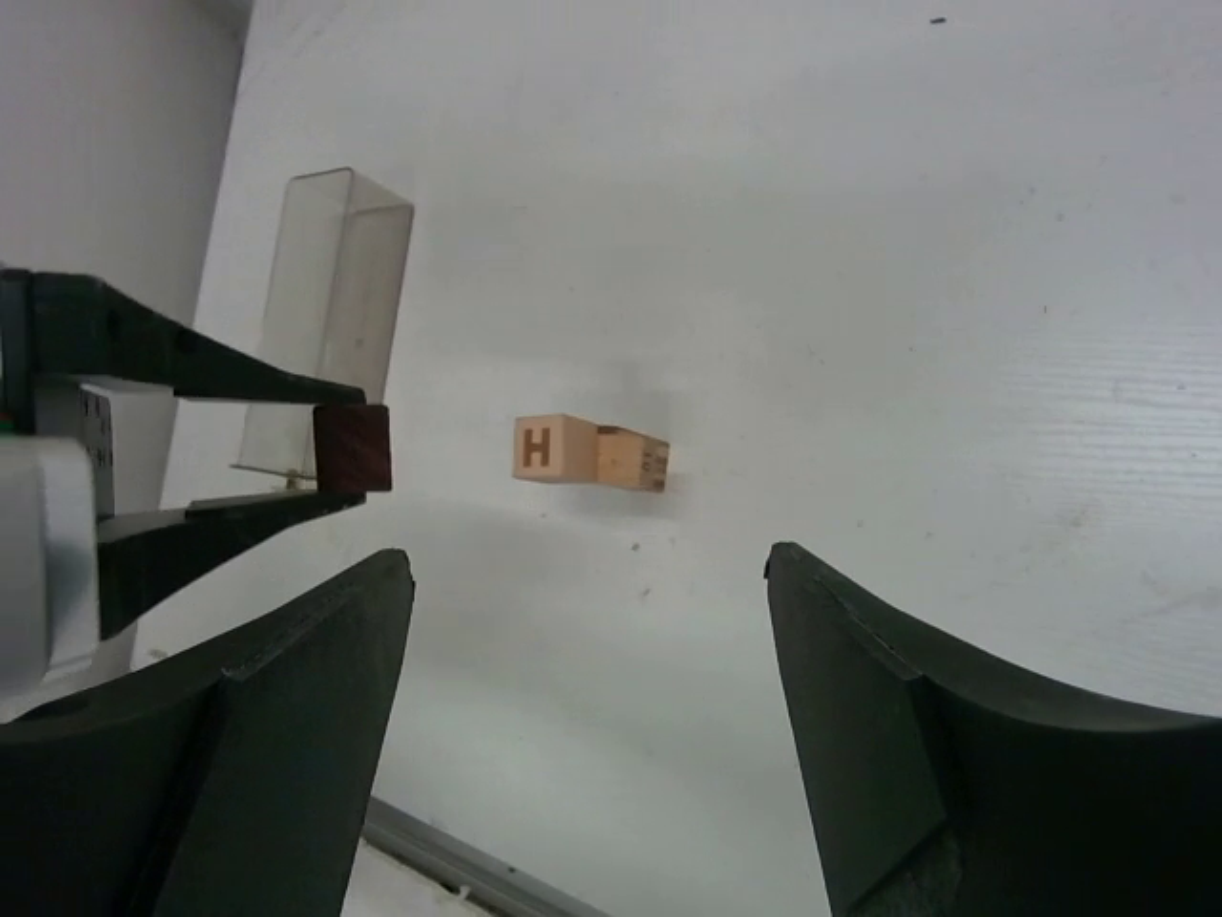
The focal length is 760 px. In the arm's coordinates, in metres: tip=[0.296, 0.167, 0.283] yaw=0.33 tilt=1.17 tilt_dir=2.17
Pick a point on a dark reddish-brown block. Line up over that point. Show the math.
Dark reddish-brown block: at (350, 430)
Where the gripper would land: (891, 600)
Gap right in the picture: about -0.120 m
Gap up in the picture: about 0.053 m
Picture right, in the arm's axes = (cos(yaw), sin(yaw)) = (cos(0.33), sin(0.33)) = (0.946, 0.324)
Picture up, in the arm's axes = (-sin(yaw), cos(yaw)) = (-0.324, 0.946)
Move = gap right * picture right + gap up * picture up = -0.120 * (0.946, 0.324) + 0.053 * (-0.324, 0.946) = (-0.131, 0.011) m
Goal = tip + move = (0.296, 0.167) + (-0.131, 0.011) = (0.165, 0.178) m
Length of the move = sqrt((-0.131)^2 + 0.011^2) = 0.131 m
Lined up before the move (within 0.02 m)? 0.131 >= 0.02, so no
